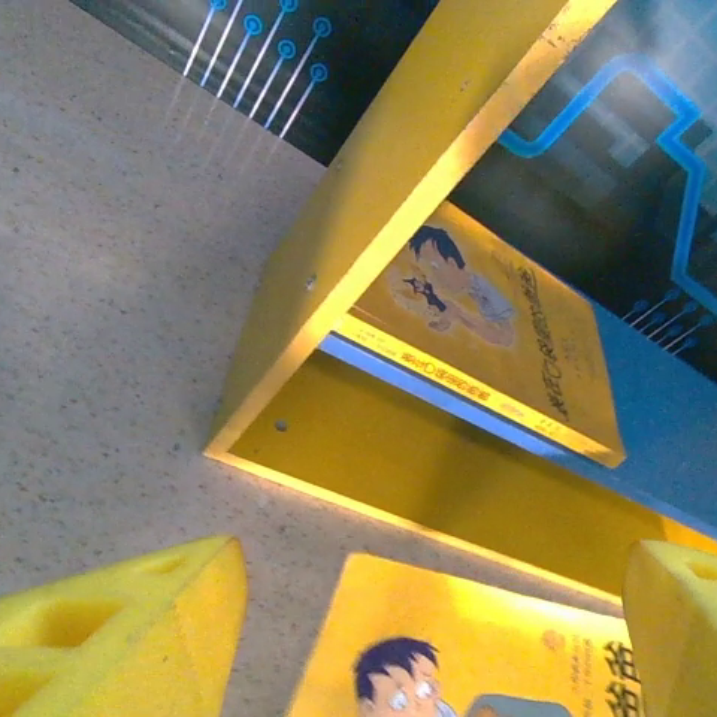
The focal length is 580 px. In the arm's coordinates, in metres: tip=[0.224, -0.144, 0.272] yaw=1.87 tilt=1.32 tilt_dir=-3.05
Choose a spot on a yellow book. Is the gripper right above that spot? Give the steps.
Yellow book: pixel (463, 312)
Spot straight below the gripper: below the image
Offset right in the image ≈ 0.101 m
Offset up in the image ≈ 0.224 m
Image right, in the arm's axes = (cos(yaw), sin(yaw)) = (cos(1.87), sin(1.87)) = (-0.295, 0.956)
Image up, in the arm's axes = (-sin(yaw), cos(yaw)) = (-0.956, -0.295)
Move = offset right * image right + offset up * image up = 0.101 * (-0.295, 0.956) + 0.224 * (-0.956, -0.295) = (-0.244, 0.030) m
Goal = tip + move = (0.224, -0.144) + (-0.244, 0.030) = (-0.020, -0.114) m
Distance to move = sqrt((-0.244)^2 + 0.030^2) = 0.246 m
Lined up (within 0.02 m)? 0.246 >= 0.02, so no
